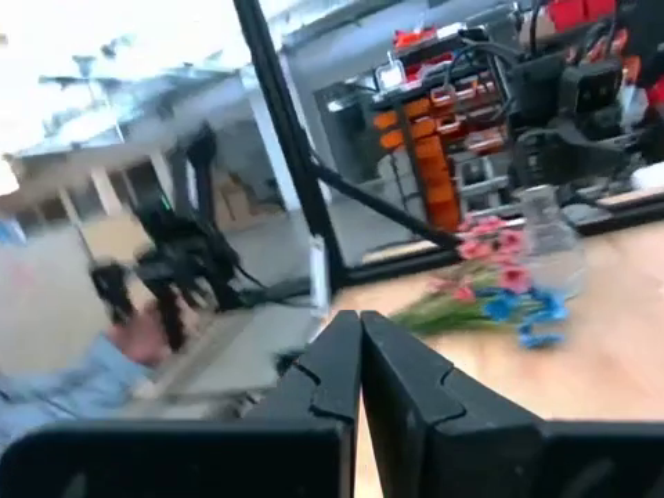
1000 mm: is the spot at [170, 231] farther than that from the camera? Return JSON.
=> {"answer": false}
280 mm: is the spot at [620, 334] farther than that from the camera? Return JSON.
=> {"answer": true}
51 mm: is the spot at [163, 439] farther than that from the camera? Return JSON.
=> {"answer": false}
400 mm: is the spot at [457, 249] farther than that from the camera? Return JSON.
=> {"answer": true}
300 mm: is the spot at [648, 252] farther than that from the camera? Return JSON.
=> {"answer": true}
5600 mm: is the spot at [25, 259] farther than that from the camera? Return JSON.
=> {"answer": false}
If you measured straight from the spot at [260, 415] to the spot at [457, 249] with a ruler, what would you get in millimeters? Return JSON.
=> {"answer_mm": 703}
Depth of the spot at [260, 415] from the viewer in millimeters? Return JSON.
=> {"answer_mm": 58}
